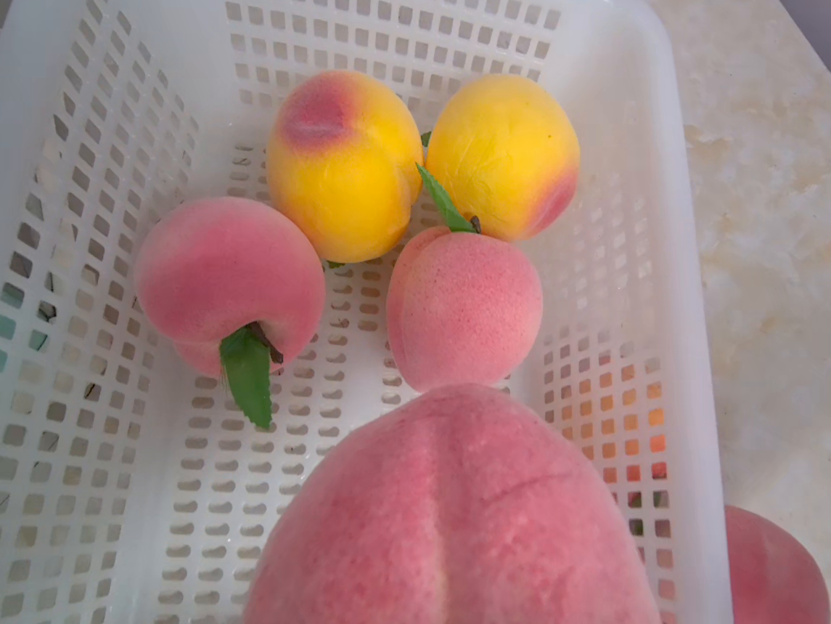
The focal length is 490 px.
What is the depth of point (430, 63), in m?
0.26
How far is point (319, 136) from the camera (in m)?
0.21
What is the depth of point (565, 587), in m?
0.07
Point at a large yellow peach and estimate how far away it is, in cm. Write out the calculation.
Location: (346, 138)
Endpoints: (266, 159), (417, 173)
Apparent size = √((417 − 266)² + (173 − 159)²) = 152 px
True size ≈ 6.9 cm
Depth = focal length × true size / apparent size = 490 × 6.9 / 152 = 22.2 cm
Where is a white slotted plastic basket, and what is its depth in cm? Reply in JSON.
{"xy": [70, 489], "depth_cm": 18.1}
